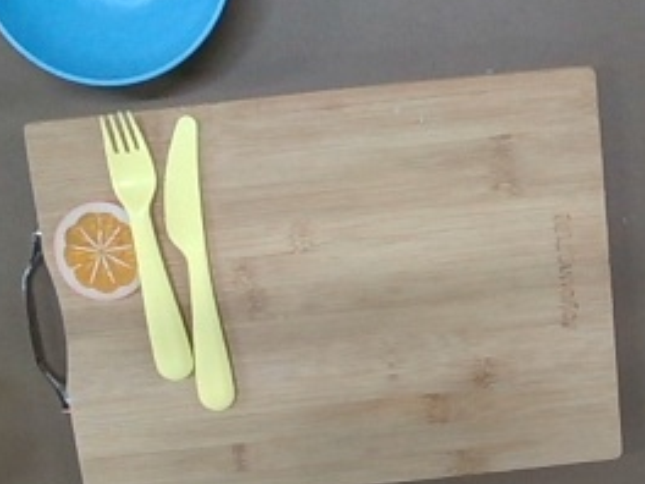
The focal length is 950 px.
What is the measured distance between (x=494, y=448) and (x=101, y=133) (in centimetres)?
29.7

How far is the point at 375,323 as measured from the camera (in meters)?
0.562

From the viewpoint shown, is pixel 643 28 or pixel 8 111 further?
pixel 8 111

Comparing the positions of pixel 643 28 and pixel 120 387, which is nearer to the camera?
pixel 643 28

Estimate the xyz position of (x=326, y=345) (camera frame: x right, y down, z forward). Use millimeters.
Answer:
(3, 61, 566)

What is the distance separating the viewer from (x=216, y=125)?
55.1 cm

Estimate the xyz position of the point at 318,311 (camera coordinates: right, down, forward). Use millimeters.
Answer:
(-1, 41, 563)

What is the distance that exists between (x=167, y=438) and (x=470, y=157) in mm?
247

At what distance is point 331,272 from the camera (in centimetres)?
55.9

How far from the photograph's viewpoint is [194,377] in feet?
1.883

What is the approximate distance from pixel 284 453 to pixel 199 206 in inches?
6.20

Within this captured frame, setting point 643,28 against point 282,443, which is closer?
point 643,28

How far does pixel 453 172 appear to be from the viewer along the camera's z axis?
543 mm

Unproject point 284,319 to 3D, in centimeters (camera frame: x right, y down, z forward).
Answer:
(-2.1, 4.5, 56.6)

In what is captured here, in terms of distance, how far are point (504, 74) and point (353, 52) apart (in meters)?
0.089

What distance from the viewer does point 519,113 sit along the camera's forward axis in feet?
1.754

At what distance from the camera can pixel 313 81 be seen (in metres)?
0.555

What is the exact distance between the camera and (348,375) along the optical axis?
1.864ft

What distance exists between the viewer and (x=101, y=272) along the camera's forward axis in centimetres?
56.6

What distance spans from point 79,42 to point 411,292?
0.232 m

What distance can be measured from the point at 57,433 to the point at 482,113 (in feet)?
1.063
